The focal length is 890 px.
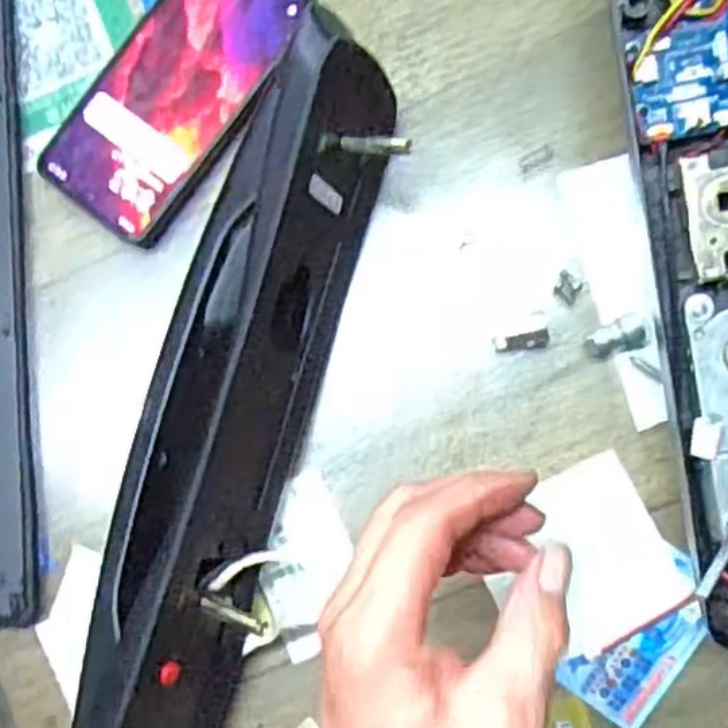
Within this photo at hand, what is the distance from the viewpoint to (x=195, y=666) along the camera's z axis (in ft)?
1.37

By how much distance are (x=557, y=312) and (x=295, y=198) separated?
14.9cm

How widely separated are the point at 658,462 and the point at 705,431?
5.9 centimetres

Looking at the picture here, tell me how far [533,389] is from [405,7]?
22.2 cm

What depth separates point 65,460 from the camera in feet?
1.59

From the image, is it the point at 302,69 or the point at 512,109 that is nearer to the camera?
the point at 302,69

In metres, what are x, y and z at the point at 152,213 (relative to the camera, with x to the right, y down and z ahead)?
(-0.115, -0.082, 0.483)

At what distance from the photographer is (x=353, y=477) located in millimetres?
468

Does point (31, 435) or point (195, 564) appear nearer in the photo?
point (195, 564)

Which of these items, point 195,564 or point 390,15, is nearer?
point 195,564

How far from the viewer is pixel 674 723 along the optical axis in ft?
1.43

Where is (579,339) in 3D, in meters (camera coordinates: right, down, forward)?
(0.110, -0.012, 0.462)

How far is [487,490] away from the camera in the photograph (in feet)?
1.00

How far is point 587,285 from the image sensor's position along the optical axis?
46.1 cm

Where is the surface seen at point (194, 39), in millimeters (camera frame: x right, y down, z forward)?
(-93, -177, 494)

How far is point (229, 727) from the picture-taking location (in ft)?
1.47

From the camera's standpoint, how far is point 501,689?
27.7 cm

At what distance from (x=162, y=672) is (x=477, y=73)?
34.7 centimetres

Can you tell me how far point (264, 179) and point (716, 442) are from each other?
0.773 feet

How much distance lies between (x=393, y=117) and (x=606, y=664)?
299mm

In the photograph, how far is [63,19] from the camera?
53.1cm
